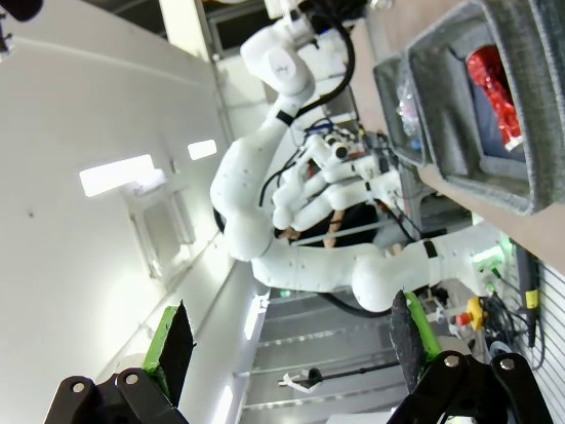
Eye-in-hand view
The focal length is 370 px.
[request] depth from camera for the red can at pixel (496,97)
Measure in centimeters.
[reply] 36.4
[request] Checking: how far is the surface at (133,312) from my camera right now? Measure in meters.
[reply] 2.542
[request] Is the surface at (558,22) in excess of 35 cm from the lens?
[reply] no
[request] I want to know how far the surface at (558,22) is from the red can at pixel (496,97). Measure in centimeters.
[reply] 18.8
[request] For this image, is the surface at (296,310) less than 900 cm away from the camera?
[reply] yes
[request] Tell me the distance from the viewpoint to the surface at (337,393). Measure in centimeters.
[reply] 353.2
